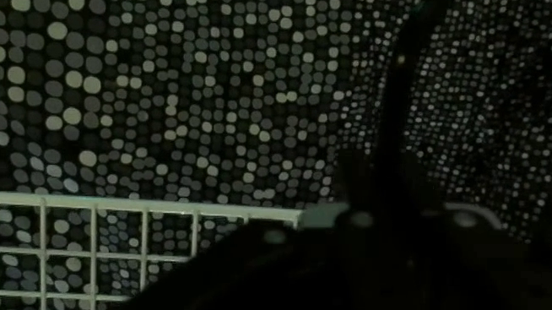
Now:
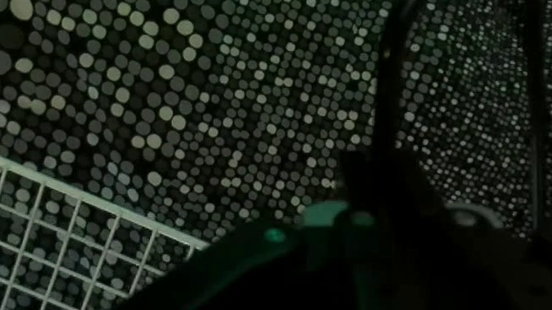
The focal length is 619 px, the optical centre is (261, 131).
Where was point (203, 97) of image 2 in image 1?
[111, 46]
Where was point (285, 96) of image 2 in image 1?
[204, 15]
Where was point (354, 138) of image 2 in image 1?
[295, 35]
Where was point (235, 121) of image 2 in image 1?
[156, 62]
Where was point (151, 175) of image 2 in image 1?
[83, 155]
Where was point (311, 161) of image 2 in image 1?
[258, 79]
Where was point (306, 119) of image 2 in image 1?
[237, 34]
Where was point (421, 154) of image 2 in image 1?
[377, 30]
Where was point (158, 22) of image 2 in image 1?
out of view
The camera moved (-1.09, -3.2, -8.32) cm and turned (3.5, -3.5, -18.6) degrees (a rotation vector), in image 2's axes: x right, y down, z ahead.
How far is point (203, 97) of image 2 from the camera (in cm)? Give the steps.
In image 1: (111, 46)
Lens distortion: small
With the camera's turn undone = (111, 46) rotated by (-3.5, 3.5, 18.6) degrees = (179, 48)
Shift in y = 48 − 97 = -49 px
Pixels from centre = 48 − 131 = -83 px
Depth = (focal length × move down − pixels from centre × move ahead) ÷ shift = (619 × (-3.2) − (-83) × (-8.32)) ÷ (-49) = (-1980.8 − 690.56) ÷ (-49) = -2671.36 ÷ (-49) = 54.5 cm
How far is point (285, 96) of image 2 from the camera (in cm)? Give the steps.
In image 1: (204, 15)
Lens distortion: small
With the camera's turn undone = (204, 15) rotated by (-3.5, 3.5, 18.6) degrees = (275, 47)
Shift in y = 47 − 96 = -49 px
Pixels from centre = 47 − 131 = -84 px
Depth = (focal length × move down − pixels from centre × move ahead) ÷ shift = (619 × (-3.2) − (-84) × (-8.32)) ÷ (-49) = (-1980.8 − 698.88) ÷ (-49) = -2679.68 ÷ (-49) = 54.7 cm
